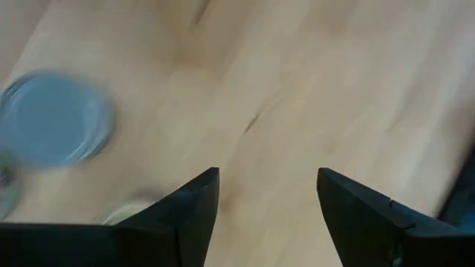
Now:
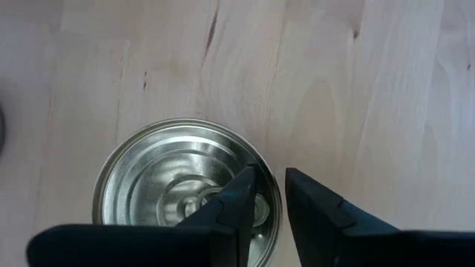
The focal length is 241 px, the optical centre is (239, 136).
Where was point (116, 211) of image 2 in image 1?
hidden
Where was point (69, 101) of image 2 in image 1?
[147, 152]
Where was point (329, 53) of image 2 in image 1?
[286, 172]
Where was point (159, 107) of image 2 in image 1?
[195, 171]
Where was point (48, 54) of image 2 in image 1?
[145, 124]
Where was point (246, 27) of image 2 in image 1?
[252, 146]
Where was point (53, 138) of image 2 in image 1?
[130, 169]
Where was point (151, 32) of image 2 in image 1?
[204, 132]
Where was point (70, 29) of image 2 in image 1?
[162, 115]
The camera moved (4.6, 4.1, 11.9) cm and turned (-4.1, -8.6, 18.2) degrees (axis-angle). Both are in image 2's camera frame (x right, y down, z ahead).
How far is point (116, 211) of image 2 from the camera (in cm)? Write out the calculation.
Match in image 1: hidden, so can't triangulate
Depth: about 10.7 cm
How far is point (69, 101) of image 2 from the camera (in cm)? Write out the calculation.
Match in image 1: (147, 152)
Lens distortion: small
Without the rotation = (147, 152) rotated by (4.1, 8.6, -18.2) degrees = (193, 156)
Shift in x = 193 - 69 = 124 px
Pixels from centre = 193 - 239 = -46 px
Depth = (focal length * move right - pixels from centre * move ahead) / shift = (241 * 4.6 - (-46) * 11.9) / 124 = (1108.6 - (-547.4)) / 124 = 1656 / 124 = 13.4 cm
